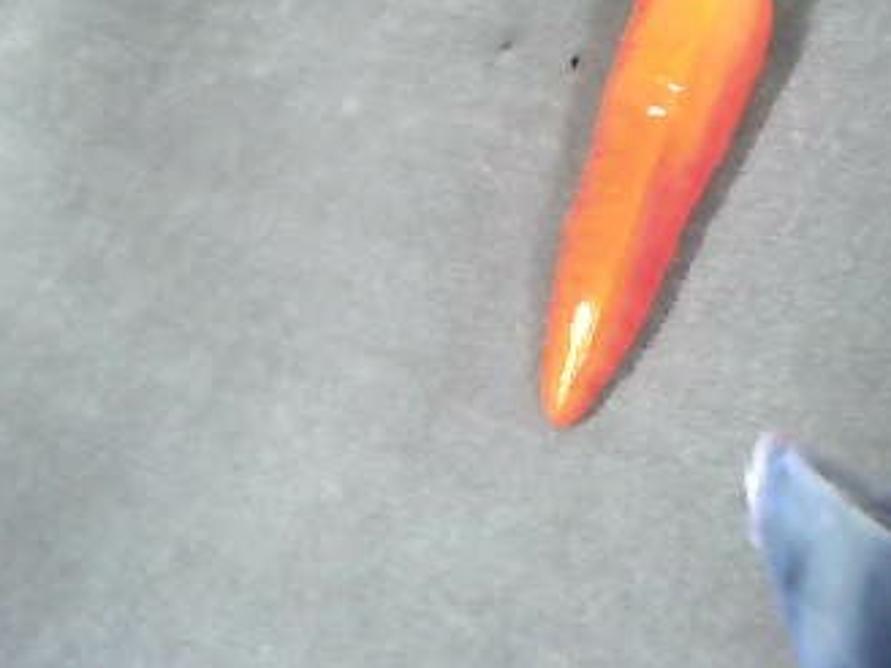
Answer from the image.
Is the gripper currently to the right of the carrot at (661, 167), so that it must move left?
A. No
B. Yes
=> A
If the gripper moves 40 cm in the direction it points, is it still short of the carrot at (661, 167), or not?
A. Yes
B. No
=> B
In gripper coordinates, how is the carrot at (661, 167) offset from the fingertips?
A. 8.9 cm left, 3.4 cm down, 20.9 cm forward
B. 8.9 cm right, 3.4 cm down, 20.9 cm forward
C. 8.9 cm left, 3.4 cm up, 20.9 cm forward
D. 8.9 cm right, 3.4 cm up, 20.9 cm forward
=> B
